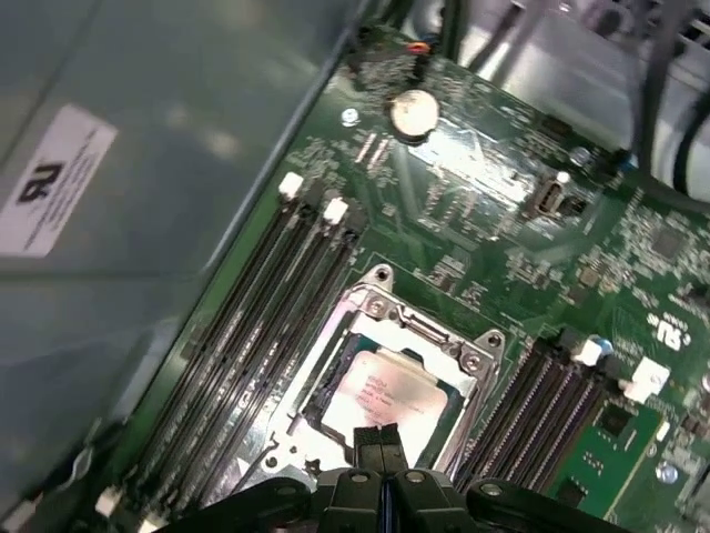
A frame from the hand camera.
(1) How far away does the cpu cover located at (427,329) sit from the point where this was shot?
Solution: 0.184 meters or so.
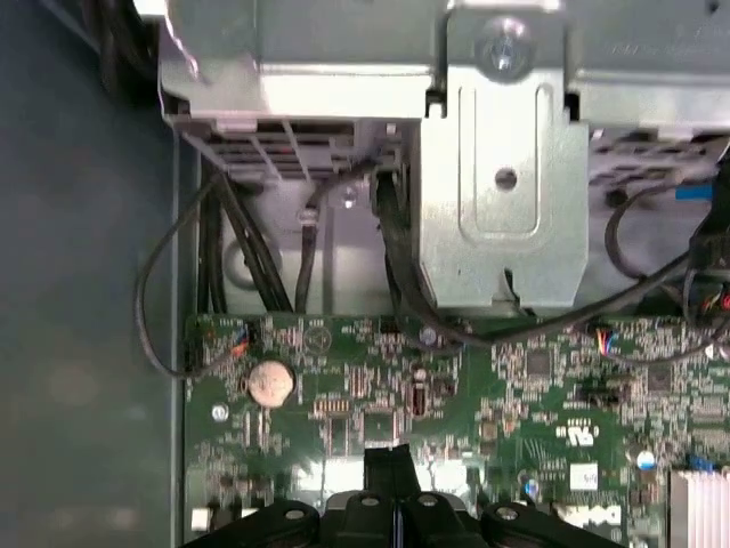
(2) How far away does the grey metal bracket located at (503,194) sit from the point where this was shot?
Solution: 0.127 meters or so.
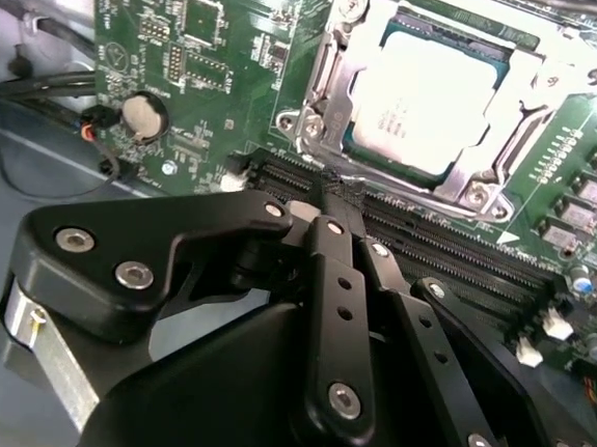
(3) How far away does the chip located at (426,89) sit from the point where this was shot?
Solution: 0.142 meters or so.
